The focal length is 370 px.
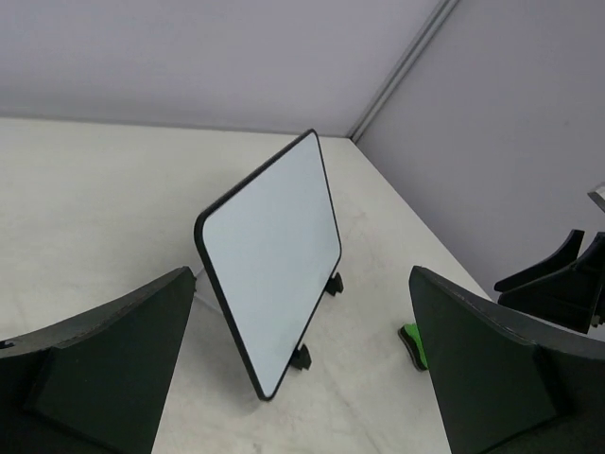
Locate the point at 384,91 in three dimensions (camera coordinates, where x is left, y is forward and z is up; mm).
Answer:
(-207, 962, 369)

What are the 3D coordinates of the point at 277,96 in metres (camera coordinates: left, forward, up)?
(0.056, 0.768, 0.282)

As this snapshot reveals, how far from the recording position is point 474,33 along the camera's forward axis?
80.7 cm

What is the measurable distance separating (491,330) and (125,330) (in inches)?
3.54

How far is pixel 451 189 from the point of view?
88.8 cm

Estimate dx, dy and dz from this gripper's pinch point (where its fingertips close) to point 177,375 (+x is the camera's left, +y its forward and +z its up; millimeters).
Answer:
(127, 223, -127)

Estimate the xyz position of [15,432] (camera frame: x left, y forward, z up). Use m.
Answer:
(0.049, 0.063, -0.034)

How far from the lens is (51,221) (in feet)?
1.362

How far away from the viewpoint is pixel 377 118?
99.8 centimetres

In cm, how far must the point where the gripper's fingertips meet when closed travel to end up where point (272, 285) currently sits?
24.7

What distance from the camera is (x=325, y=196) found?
53.2cm

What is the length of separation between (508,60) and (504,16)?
0.089 meters

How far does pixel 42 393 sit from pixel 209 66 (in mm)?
636

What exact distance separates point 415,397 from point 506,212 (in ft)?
1.638

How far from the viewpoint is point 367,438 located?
43.2cm

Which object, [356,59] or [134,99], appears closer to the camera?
[134,99]

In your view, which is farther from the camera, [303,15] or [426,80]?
[426,80]

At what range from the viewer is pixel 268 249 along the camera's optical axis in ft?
1.258

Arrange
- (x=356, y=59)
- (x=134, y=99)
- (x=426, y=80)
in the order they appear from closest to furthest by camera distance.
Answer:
(x=134, y=99), (x=356, y=59), (x=426, y=80)

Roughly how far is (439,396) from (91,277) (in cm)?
38.8

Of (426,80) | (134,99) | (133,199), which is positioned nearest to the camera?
(133,199)

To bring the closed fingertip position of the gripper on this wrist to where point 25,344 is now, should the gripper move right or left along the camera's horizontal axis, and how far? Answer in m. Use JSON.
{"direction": "left", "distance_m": 0.054}

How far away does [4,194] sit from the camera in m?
0.409

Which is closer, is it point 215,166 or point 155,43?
point 155,43

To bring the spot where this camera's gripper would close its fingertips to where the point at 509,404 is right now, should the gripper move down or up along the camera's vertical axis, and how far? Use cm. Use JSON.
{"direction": "down", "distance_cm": 2.0}

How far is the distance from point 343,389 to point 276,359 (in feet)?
0.389

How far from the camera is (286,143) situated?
2.661 feet
